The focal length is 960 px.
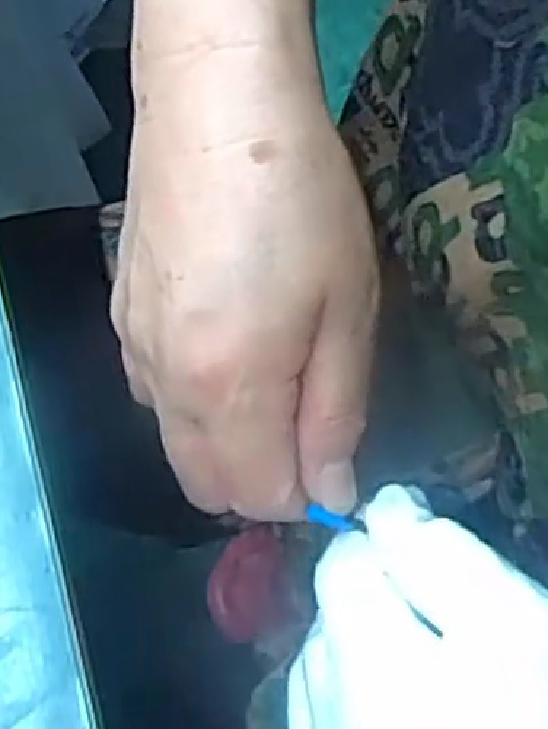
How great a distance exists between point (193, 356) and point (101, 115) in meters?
0.675

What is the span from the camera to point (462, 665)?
0.271 meters

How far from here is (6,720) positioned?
11.40 inches

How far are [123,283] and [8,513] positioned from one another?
0.083 meters

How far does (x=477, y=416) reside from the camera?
36.0cm

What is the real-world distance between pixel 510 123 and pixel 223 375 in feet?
0.316

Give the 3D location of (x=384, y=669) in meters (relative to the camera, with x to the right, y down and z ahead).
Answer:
(0.030, 0.085, 0.279)

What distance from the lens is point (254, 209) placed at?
256 millimetres

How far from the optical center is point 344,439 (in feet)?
0.934

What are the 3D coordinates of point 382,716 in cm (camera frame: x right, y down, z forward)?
(2.9, 9.7, 27.5)

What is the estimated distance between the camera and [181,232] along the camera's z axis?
26.7 centimetres

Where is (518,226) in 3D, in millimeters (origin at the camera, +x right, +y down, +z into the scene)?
(58, -34, 241)

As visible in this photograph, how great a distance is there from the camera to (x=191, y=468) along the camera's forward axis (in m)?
0.292

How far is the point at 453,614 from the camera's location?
10.88 inches

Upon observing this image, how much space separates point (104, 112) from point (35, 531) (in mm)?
655

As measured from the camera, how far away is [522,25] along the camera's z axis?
0.231m

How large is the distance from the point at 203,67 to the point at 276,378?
87 millimetres
